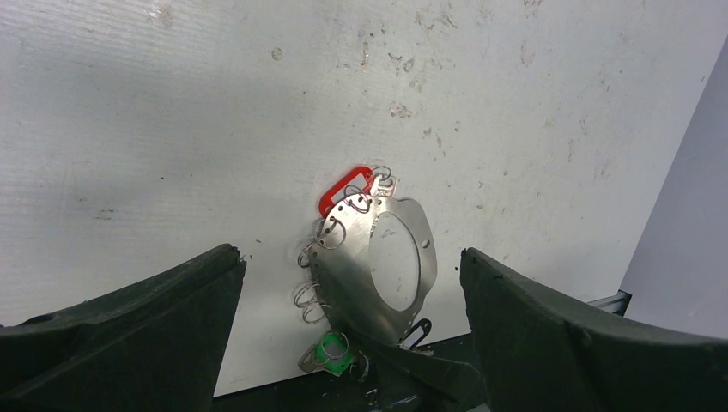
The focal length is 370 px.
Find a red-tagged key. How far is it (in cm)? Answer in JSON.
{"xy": [354, 184], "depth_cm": 27.3}
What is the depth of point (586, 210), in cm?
51.3
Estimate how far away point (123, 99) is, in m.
0.180
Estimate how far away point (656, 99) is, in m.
0.526
